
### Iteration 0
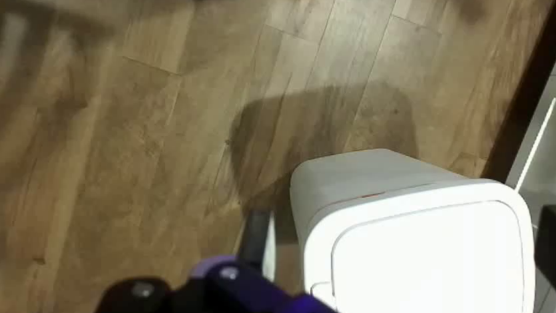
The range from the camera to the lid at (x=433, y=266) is 2.5 feet.
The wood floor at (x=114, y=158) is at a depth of 4.2 feet.
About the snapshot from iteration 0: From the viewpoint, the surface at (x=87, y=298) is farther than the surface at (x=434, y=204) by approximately 2.0 feet.
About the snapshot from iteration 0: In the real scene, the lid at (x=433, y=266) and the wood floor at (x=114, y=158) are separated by 2.8 feet, point to point.

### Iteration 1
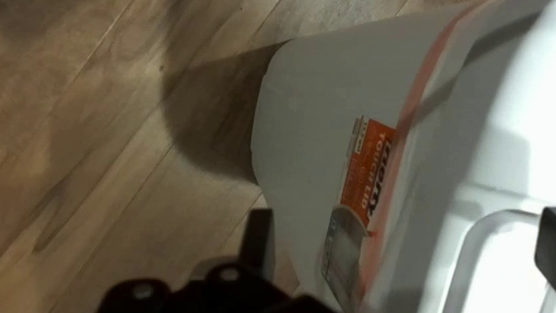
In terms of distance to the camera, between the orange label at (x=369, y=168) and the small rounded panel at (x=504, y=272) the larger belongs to the orange label.
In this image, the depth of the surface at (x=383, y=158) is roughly 0.9 feet.

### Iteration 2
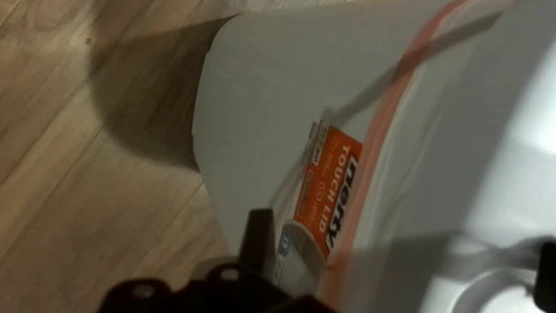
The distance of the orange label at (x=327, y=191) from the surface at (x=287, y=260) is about 0.2 feet.
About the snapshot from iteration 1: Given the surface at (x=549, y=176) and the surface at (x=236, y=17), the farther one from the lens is the surface at (x=236, y=17).
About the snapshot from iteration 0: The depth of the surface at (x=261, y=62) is 4.2 feet.
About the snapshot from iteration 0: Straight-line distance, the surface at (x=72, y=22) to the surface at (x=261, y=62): 1.5 feet.
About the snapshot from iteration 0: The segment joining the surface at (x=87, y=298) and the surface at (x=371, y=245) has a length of 3.0 feet.
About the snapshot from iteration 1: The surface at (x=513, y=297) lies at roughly 0.6 feet from the camera.
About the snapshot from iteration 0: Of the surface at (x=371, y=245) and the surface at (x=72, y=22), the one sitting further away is the surface at (x=72, y=22).
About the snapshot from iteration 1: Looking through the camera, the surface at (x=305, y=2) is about 2.4 feet away.
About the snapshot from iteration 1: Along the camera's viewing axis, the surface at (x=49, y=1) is 2.1 feet out.
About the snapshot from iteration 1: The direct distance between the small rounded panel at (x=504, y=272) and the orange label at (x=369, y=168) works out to 0.4 feet.
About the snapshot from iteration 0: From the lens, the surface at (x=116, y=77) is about 4.1 feet away.
